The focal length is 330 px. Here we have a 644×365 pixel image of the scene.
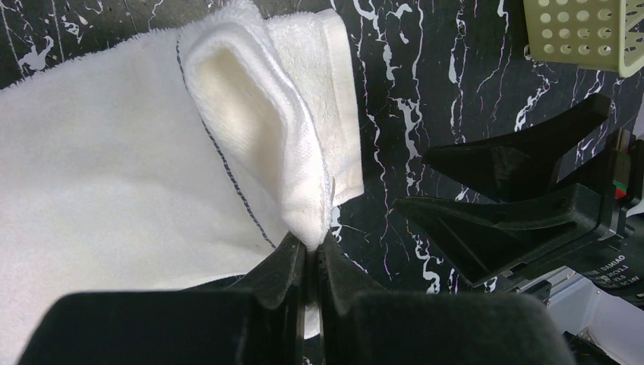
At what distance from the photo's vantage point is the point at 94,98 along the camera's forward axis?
169mm

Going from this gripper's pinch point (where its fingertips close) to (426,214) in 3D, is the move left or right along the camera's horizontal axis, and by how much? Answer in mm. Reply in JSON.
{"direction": "right", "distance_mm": 79}

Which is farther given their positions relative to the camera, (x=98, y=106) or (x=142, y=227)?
(x=142, y=227)

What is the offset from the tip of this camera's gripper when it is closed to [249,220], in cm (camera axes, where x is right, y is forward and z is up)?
(-4.1, 6.2, -0.3)

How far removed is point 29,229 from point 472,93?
362 millimetres

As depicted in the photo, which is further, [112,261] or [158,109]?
[112,261]

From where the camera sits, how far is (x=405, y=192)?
33.0cm

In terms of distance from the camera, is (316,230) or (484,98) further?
(484,98)

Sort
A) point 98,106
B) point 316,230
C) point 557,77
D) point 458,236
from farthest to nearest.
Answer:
point 557,77
point 458,236
point 98,106
point 316,230

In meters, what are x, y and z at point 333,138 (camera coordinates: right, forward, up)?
(0.014, 0.264, 0.038)

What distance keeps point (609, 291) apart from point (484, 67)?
0.214m

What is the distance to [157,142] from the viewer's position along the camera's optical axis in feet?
0.593

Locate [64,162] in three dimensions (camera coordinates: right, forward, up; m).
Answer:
(-0.134, 0.173, 0.012)

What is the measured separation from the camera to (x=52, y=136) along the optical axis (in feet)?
0.550

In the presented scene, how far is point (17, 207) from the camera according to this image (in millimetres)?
176

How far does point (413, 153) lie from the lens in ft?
1.038

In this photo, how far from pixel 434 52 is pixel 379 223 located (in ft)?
0.543

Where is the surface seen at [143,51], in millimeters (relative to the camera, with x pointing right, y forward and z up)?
(-94, 177, 73)

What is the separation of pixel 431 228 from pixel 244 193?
0.134m

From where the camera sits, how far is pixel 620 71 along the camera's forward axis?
26.4 centimetres

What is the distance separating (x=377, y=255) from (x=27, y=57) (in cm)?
31.5

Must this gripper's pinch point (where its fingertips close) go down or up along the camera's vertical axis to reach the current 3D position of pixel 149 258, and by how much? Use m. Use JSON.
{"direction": "down", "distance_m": 0.028}

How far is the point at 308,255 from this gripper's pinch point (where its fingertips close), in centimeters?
4.9

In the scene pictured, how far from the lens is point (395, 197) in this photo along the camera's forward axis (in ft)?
1.071

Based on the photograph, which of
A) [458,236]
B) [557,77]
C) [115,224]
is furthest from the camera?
[557,77]

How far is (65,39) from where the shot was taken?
0.589 feet

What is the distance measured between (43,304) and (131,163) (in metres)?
0.107
